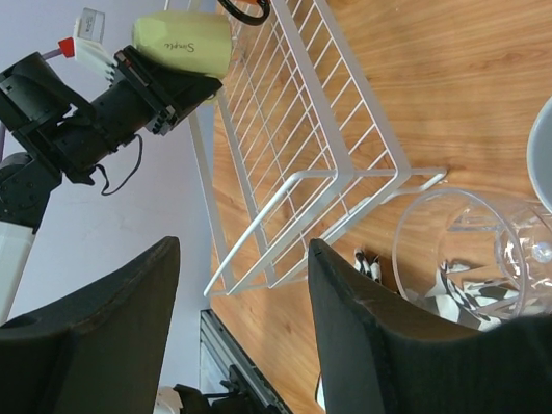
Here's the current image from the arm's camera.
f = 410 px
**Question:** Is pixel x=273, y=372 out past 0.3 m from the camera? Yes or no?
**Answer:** Yes

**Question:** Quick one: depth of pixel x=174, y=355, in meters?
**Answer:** 0.950 m

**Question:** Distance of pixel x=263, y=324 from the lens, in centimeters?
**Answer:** 65.3 cm

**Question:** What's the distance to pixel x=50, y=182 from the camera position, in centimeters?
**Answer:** 41.2 cm

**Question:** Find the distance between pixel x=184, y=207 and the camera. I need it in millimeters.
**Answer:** 890 mm

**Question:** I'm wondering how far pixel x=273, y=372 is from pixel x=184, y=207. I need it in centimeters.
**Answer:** 41.7 cm

